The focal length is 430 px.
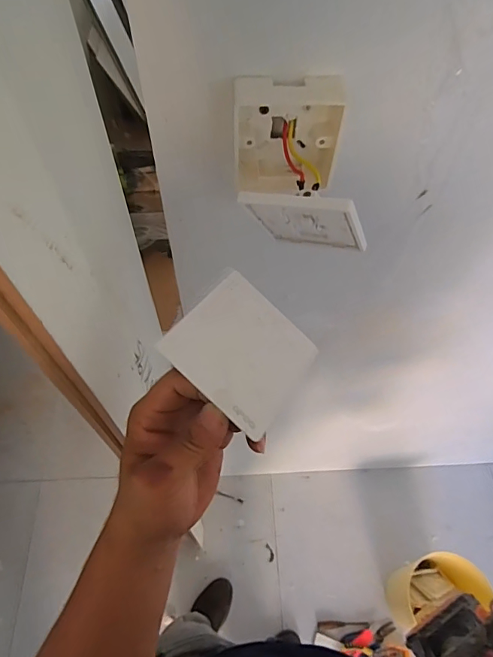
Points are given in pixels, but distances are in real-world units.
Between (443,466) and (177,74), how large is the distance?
151.0 cm

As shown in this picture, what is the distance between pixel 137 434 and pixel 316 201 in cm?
20.3

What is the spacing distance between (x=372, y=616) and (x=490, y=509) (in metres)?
0.52

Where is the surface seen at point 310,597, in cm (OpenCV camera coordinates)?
(19.6, 81.9, 130.9)

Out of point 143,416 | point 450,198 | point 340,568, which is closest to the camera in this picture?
point 143,416

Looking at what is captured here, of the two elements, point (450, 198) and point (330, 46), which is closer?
point (330, 46)

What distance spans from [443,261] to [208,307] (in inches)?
46.83

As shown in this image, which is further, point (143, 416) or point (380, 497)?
point (380, 497)

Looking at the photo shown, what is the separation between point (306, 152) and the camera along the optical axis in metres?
0.39

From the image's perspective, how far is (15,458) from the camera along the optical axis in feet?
4.84

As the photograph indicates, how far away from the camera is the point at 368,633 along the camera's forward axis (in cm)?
122.4

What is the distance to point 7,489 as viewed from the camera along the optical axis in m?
1.44

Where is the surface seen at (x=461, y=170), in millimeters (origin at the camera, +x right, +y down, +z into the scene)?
(556, -410, 1114)

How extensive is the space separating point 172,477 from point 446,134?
36.6 cm

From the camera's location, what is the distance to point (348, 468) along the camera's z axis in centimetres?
148.1

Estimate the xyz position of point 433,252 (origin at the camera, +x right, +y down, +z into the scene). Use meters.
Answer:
(0.565, -0.231, 1.300)

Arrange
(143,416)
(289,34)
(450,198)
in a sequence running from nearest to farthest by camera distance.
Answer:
(143,416)
(289,34)
(450,198)

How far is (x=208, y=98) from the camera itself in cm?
34.5

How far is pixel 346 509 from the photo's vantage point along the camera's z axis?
1.44 m

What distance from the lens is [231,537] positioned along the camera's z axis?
53.75 inches

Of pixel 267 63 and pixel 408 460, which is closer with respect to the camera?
pixel 267 63

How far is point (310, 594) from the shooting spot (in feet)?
4.30

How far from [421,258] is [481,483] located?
79.2 centimetres
